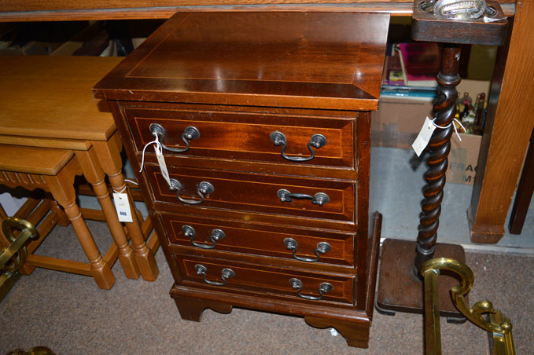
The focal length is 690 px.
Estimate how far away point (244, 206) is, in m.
1.43
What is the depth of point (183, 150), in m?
1.35
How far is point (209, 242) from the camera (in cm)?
154.3
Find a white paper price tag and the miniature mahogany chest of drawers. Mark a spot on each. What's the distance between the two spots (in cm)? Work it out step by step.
White paper price tag: at (424, 137), depth ~ 140.0 cm
Miniature mahogany chest of drawers: at (259, 158), depth ~ 132.7 cm
Offset in the image plane ~ 33.3 cm
Depth offset = 140.0 - 132.7 = 7.3 cm
Straight-line distance = sqrt(offset in the image plane**2 + depth offset**2) = sqrt(33.3**2 + 7.3**2) = 34.1 cm
